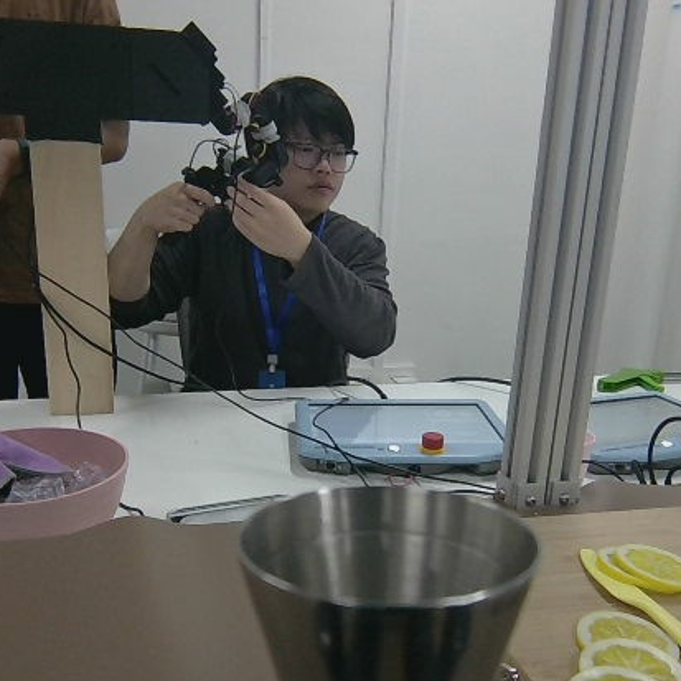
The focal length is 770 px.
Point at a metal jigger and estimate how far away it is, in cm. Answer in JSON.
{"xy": [389, 589], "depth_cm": 14.3}
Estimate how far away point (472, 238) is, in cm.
266.8
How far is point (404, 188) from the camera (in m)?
2.545
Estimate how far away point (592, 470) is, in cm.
101.8
